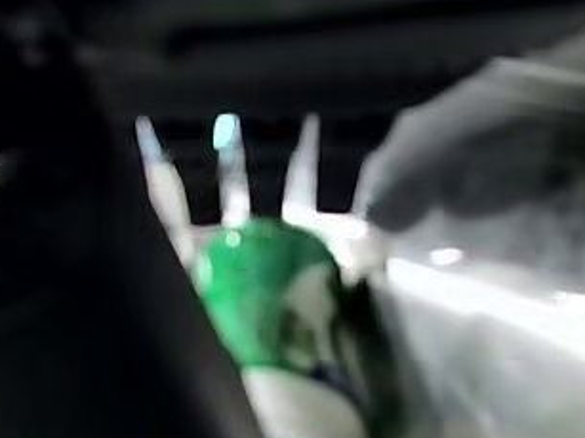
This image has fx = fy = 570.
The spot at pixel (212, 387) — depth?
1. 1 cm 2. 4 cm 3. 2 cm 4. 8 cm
4
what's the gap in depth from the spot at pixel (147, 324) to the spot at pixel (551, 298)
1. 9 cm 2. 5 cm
1
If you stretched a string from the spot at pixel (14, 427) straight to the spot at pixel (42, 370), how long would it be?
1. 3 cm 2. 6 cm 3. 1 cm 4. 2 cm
3
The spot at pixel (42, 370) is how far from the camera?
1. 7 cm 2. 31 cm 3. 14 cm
1
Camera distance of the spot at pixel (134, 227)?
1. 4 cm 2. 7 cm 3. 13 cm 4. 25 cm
2
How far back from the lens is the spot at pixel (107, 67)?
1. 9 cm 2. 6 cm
2
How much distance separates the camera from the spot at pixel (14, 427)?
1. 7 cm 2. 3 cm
1
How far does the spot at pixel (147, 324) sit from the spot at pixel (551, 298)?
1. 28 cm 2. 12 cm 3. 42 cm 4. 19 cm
2
